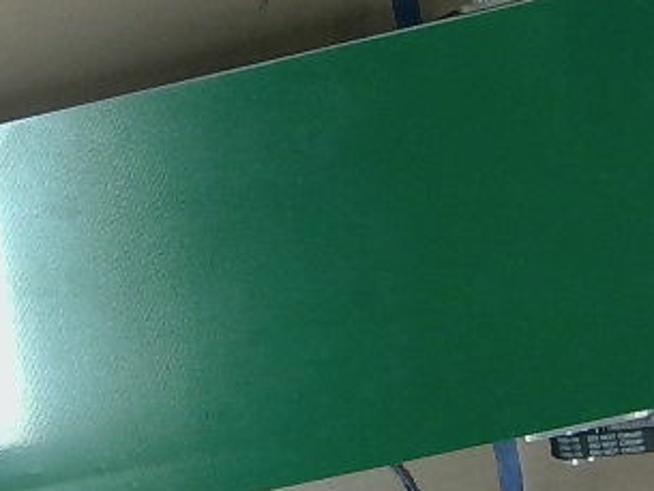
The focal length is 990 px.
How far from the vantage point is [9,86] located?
412mm

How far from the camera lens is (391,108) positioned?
13.23 inches

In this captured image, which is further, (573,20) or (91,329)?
(91,329)

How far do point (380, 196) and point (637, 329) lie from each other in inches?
3.98

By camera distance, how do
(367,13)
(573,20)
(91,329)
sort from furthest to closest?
(367,13) > (91,329) > (573,20)

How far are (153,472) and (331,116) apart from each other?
14.4 centimetres

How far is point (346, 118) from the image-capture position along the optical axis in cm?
33.8

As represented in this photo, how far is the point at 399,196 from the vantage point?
1.122 feet

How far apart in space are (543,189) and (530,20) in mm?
58

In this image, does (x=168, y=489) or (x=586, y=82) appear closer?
(x=586, y=82)

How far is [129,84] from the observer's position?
1.343 feet

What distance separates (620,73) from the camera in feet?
1.082

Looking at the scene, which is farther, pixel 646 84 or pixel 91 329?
pixel 91 329

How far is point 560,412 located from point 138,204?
0.165 meters

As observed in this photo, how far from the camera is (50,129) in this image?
0.344 metres

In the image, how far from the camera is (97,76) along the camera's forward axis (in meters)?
0.409

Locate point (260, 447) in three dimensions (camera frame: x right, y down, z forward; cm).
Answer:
(-2.4, 7.2, 36.0)

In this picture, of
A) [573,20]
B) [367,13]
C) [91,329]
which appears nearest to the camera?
[573,20]

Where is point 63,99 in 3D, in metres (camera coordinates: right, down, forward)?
(-0.109, -0.061, 0.412)

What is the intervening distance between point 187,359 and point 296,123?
93 mm

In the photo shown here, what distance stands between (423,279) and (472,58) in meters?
0.078

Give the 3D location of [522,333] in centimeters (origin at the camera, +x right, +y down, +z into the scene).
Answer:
(6.8, 3.1, 34.7)

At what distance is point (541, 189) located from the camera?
339mm
